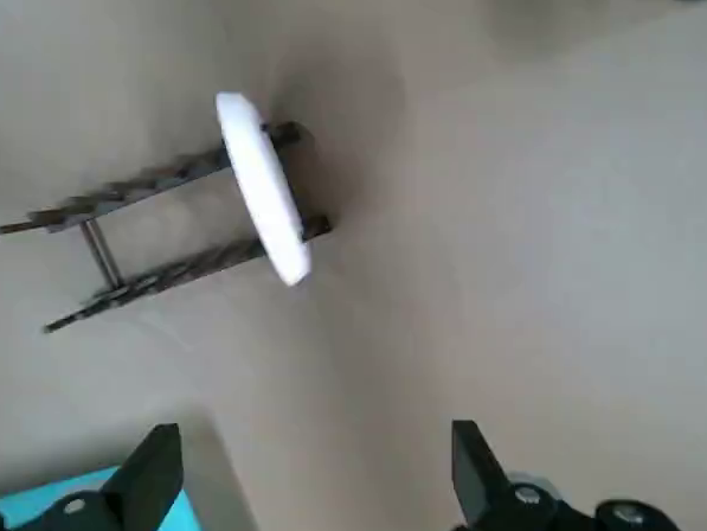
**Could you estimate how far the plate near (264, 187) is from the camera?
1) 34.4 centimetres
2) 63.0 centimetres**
1) 34.4 centimetres

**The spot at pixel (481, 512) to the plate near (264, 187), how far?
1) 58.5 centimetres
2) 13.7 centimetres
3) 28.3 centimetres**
3) 28.3 centimetres

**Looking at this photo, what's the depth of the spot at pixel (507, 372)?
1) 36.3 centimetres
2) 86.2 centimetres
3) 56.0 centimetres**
3) 56.0 centimetres

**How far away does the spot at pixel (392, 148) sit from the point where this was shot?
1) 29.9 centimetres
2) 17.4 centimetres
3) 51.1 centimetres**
3) 51.1 centimetres

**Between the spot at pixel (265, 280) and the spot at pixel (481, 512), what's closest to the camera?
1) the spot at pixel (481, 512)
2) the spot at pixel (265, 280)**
1) the spot at pixel (481, 512)

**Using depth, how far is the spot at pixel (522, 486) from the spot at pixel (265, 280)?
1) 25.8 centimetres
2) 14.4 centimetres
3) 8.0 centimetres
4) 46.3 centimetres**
4) 46.3 centimetres

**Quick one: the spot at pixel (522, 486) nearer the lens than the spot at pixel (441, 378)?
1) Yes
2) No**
1) Yes

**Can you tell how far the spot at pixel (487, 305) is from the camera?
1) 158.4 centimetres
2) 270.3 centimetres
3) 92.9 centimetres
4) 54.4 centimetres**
4) 54.4 centimetres

